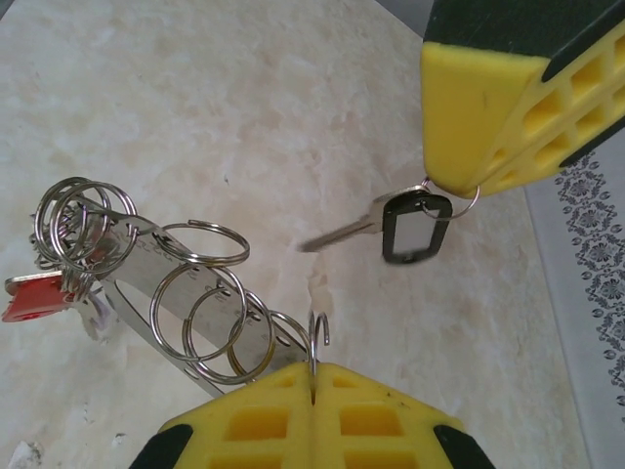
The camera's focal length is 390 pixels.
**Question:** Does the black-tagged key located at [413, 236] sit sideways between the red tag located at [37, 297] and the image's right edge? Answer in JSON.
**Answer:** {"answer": "yes"}

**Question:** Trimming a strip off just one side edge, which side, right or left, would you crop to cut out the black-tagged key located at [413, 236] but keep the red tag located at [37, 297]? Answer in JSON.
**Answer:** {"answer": "right"}

